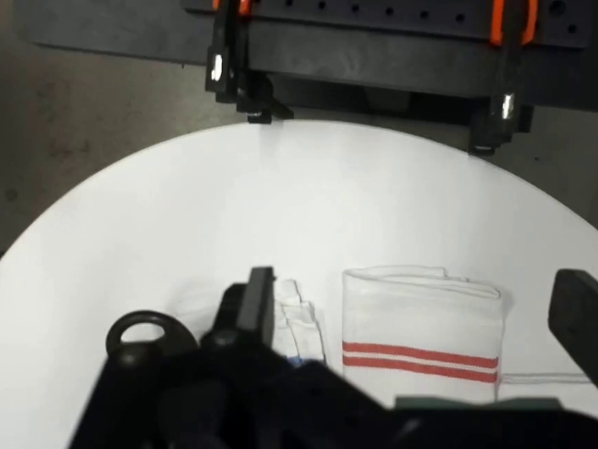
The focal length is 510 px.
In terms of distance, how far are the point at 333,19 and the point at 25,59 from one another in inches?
49.15

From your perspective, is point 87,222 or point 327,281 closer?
point 327,281

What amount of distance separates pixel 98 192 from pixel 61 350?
19.1cm

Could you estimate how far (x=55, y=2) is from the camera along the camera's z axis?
432mm

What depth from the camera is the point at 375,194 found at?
19.86 inches

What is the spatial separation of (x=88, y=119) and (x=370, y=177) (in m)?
1.054

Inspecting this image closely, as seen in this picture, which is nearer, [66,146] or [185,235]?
[185,235]

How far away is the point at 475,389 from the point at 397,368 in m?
0.078

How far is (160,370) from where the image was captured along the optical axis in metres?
0.105

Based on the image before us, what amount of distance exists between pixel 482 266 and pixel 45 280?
1.568 ft

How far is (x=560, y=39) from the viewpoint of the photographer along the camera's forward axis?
0.349m

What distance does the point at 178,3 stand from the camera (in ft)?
1.353

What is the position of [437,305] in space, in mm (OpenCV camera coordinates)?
(135, 80, 492)

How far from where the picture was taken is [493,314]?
1.586 feet

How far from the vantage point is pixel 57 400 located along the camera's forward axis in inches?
23.76

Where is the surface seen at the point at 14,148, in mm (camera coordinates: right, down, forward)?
(-756, -201, 1380)

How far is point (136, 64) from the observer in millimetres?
1296

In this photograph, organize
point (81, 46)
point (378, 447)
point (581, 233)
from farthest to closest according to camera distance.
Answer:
point (581, 233) → point (81, 46) → point (378, 447)

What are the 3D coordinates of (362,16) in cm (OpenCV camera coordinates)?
(4.7, -15.5, 37.8)

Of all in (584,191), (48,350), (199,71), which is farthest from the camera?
(199,71)

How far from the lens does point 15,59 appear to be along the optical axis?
1.357 metres

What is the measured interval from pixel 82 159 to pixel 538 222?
3.886 ft

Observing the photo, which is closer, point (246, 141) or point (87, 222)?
point (246, 141)
